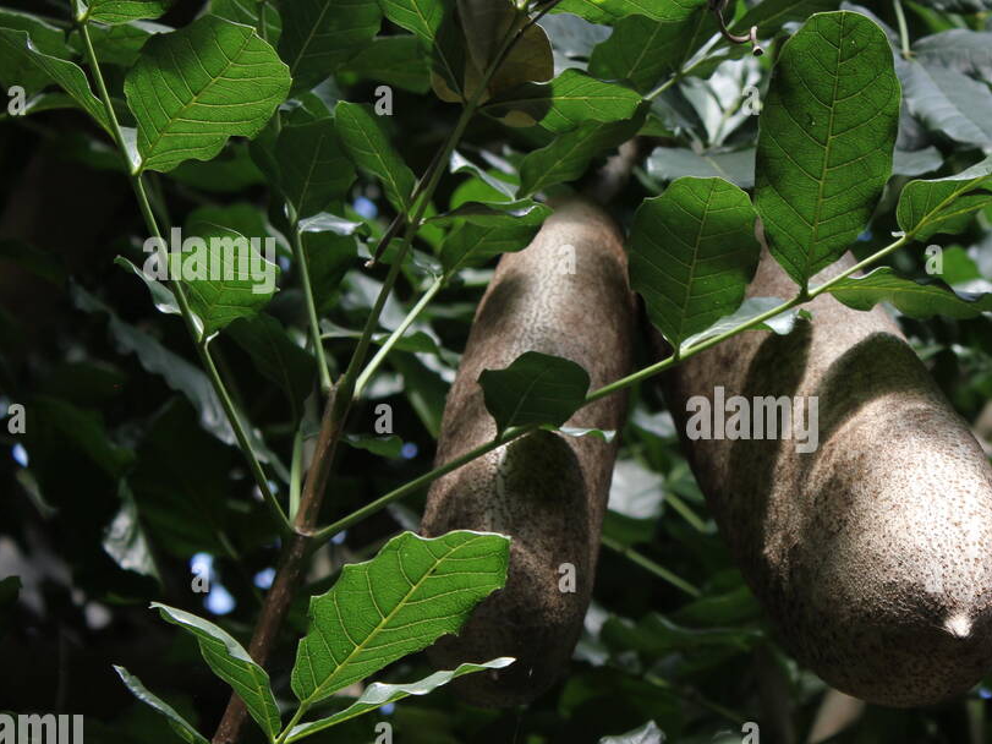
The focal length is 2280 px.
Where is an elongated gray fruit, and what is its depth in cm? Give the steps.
Position in the image: (536, 463)
Edges: (503, 706), (570, 200)
Size in the image = sqrt((570 - 503)**2 + (706 - 200)**2) = 510 px
Physical size ~ 30.4 cm
Distance = focal length * physical size / size in the image = 2280 * 30.4 / 510 = 135.9 cm
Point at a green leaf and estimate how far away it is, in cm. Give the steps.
Position in the image: (826, 140)
Edges: (800, 285), (851, 12)
Size in the image = sqrt((851 - 800)**2 + (285 - 12)**2) = 278 px
Physical size ~ 15.7 cm
Distance = focal length * physical size / size in the image = 2280 * 15.7 / 278 = 128.8 cm
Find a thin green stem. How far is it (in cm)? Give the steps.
Position in the image: (593, 395)
Edges: (317, 534), (904, 242)
Size in the image = sqrt((904 - 317)**2 + (534 - 242)**2) = 656 px
Physical size ~ 38.4 cm
Distance = focal length * physical size / size in the image = 2280 * 38.4 / 656 = 133.5 cm
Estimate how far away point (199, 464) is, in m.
1.759
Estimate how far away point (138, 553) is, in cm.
172.7
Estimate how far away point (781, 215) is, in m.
1.316
